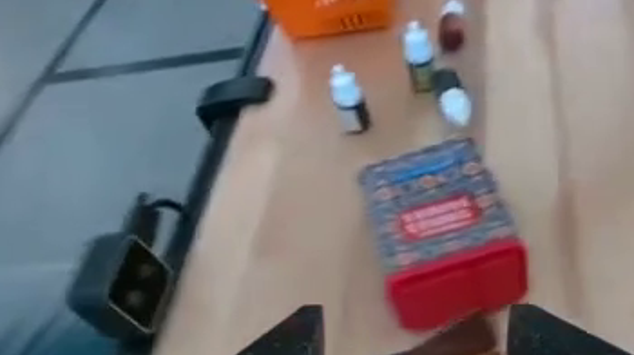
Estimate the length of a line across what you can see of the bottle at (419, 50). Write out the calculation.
Real span ≈ 4.4 cm
Edges: (419, 24), (419, 91)
Span in the image = 91 − 24 = 67 px
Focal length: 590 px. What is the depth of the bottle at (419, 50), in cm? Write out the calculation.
Distance = focal length × real span ÷ span in the image = 590 × 4.4 ÷ 67 = 38.7 cm
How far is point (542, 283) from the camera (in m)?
0.30
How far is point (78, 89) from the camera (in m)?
2.28
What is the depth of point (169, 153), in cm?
187.1
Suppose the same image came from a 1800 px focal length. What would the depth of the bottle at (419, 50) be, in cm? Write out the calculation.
Distance = focal length × real span ÷ span in the image = 1800 × 4.4 ÷ 67 = 118.2 cm
